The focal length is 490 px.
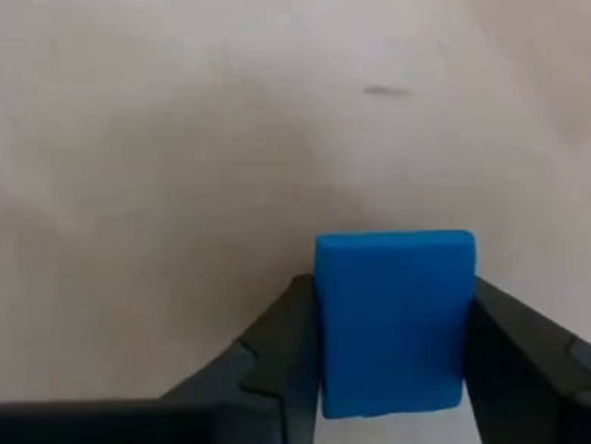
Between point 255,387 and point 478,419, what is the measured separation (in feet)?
0.159

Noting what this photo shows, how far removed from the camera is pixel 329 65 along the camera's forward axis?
0.105m

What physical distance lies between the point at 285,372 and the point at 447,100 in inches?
2.88

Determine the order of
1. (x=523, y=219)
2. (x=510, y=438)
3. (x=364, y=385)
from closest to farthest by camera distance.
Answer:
(x=510, y=438)
(x=364, y=385)
(x=523, y=219)

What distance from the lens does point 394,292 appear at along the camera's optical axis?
0.289 feet

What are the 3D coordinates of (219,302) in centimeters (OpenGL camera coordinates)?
(-1.7, -1.8, -11.2)

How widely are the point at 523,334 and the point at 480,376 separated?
1.6cm

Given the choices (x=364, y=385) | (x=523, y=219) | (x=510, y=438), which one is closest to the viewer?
(x=510, y=438)

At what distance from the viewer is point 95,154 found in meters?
0.104

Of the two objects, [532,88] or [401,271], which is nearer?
[401,271]

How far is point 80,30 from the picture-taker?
10.0cm

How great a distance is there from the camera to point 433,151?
0.110m

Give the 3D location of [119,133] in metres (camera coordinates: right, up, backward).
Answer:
(-0.036, 0.018, -0.104)

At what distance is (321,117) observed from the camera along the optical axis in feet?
0.351

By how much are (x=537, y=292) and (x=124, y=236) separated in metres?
0.099

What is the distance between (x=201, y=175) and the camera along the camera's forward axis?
0.351 feet

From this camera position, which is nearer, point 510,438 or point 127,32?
point 510,438

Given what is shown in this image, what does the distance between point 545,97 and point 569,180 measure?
0.070 feet

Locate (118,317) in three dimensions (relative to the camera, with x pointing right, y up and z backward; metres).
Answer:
(-0.038, -0.021, -0.111)

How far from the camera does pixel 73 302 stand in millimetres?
109

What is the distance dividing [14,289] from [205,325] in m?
0.040

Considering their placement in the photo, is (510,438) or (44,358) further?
(44,358)

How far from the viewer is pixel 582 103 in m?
0.111
